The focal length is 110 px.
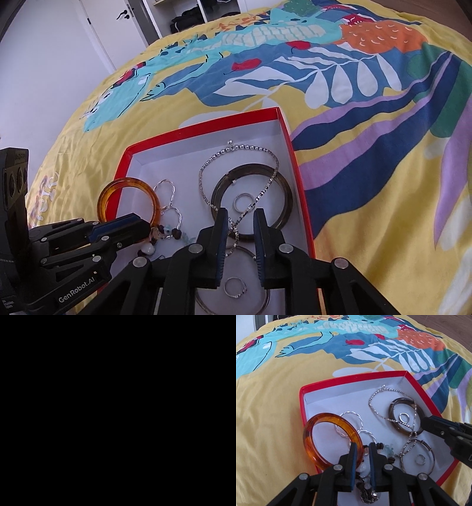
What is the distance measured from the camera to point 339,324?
0.438 m

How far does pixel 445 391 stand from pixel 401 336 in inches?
14.55

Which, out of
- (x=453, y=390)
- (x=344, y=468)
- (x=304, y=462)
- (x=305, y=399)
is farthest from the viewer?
(x=453, y=390)

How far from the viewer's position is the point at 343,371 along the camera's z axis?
8.73 inches

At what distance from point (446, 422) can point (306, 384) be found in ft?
0.771

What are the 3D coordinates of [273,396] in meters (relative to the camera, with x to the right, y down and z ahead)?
(-0.155, -0.030, 0.176)

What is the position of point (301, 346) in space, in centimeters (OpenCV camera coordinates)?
(-16.3, -19.3, 27.5)

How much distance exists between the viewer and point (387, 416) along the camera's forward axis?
182 mm

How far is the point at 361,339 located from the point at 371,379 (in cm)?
24.0

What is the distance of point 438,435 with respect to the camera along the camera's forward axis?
0.112 meters

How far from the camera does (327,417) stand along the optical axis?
5.24 inches

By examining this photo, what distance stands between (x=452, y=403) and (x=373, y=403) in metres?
0.237

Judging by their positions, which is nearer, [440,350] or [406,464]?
[406,464]

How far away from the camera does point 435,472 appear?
133 mm

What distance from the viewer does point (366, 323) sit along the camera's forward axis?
52.1 centimetres

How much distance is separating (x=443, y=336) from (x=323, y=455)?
0.773 meters

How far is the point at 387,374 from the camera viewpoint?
19.4 centimetres

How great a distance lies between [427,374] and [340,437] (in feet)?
0.954

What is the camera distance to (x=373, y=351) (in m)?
0.281

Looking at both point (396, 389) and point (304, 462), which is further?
point (396, 389)

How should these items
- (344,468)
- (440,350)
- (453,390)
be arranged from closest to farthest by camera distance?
(344,468), (453,390), (440,350)

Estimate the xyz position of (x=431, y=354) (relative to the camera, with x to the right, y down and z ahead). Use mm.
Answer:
(303, -237, 335)

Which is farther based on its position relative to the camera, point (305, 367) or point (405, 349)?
point (405, 349)
